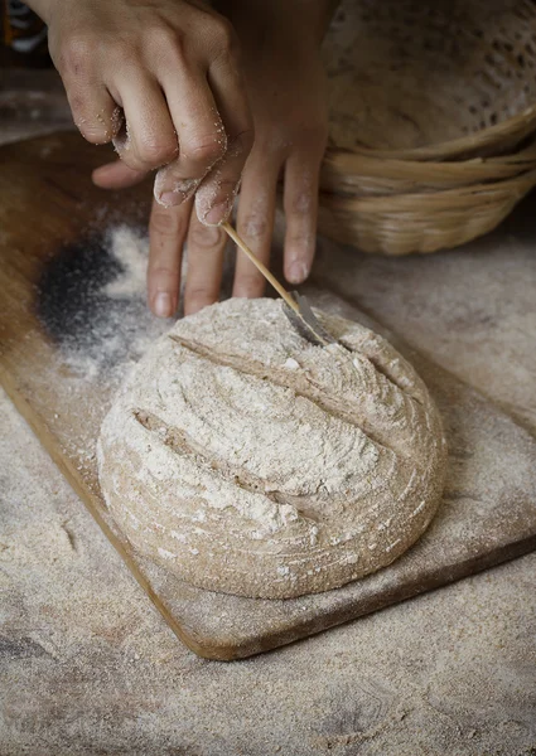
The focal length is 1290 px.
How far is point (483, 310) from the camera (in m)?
1.023
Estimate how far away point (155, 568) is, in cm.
77.7
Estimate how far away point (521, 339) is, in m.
0.993
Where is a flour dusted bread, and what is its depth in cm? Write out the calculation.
Pixel: (270, 452)
Endpoints: (99, 442), (444, 463)
Apparent span = sqrt((444 - 99)^2 + (463 - 442)^2) = 346 px
Real span ≈ 21.0 cm
Distance = focal length * real span / apparent span = 1290 * 21.0 / 346 = 78.3 cm
